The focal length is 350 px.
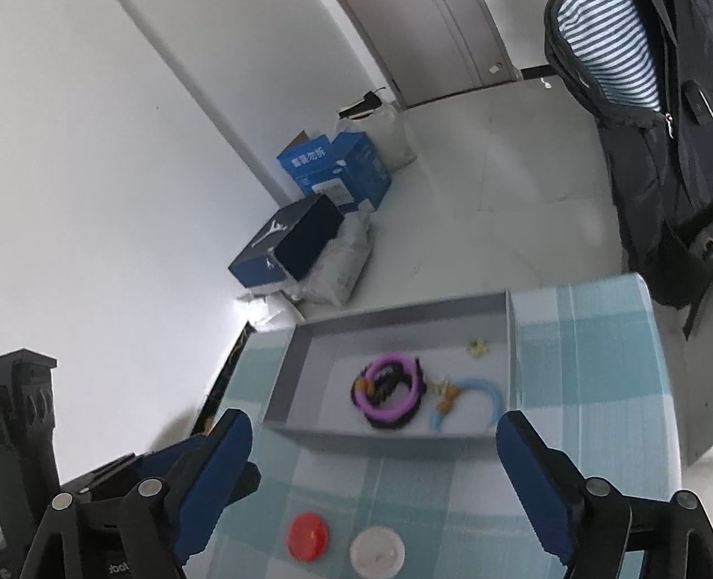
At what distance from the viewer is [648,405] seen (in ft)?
0.52

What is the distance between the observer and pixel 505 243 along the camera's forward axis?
93.3 cm

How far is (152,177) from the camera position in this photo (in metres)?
0.95

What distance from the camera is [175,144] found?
1006mm

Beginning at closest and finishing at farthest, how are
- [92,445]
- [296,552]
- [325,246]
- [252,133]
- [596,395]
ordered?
1. [596,395]
2. [296,552]
3. [92,445]
4. [325,246]
5. [252,133]

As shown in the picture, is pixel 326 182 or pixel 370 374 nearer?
pixel 370 374

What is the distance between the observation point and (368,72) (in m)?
2.08

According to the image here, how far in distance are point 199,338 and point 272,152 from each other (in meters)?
0.83

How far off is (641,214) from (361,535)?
1.335 ft

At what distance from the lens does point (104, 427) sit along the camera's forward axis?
2.512 ft

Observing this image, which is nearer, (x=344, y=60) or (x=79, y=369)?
(x=79, y=369)

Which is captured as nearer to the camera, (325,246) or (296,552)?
(296,552)

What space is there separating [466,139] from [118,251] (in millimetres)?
1487

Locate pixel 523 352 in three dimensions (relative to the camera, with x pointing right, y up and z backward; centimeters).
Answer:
(12.8, -4.6, -24.2)

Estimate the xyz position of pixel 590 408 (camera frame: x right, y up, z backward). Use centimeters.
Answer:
(15.6, -7.7, -18.5)

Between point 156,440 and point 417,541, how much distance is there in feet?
3.33

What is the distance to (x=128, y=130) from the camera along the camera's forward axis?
86.3cm

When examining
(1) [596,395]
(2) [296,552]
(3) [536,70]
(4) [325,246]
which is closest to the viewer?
(1) [596,395]

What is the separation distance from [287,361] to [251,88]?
1.44 m

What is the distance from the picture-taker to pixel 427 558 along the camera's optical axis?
6.96 inches

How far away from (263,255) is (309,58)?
1.30m

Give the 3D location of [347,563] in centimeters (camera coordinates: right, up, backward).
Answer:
(-1.0, -19.9, -19.8)

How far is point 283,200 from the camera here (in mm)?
1429
